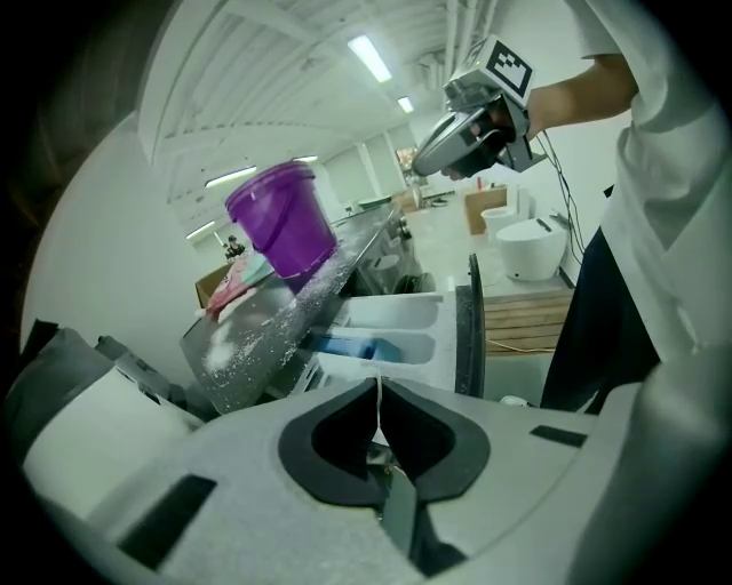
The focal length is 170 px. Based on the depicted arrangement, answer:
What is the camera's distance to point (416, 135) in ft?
11.93

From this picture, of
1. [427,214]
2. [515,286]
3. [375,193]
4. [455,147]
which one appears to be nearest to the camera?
[455,147]

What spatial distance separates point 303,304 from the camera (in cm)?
18.6

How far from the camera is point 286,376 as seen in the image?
0.435 ft

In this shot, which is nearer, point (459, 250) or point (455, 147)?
point (455, 147)

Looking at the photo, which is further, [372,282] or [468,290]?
[372,282]

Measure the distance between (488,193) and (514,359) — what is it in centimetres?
221.8

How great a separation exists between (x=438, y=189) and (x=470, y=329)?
5.58m

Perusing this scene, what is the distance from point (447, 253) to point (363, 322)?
2368 millimetres

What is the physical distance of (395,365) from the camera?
0.481 ft

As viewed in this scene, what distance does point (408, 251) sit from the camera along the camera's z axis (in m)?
0.45

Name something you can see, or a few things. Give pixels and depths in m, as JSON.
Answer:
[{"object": "drawer", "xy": [389, 333], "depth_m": 0.186}]

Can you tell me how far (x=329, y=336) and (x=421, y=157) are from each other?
0.24 m

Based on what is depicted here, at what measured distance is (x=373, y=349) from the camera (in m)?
0.18

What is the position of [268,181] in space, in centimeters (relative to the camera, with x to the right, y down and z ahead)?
(-14.3, -15.4, 19.2)

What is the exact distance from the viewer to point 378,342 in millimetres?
188

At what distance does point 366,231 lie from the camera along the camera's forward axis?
12.96 inches

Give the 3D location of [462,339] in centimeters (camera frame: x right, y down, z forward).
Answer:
(7.5, 4.0, 13.3)
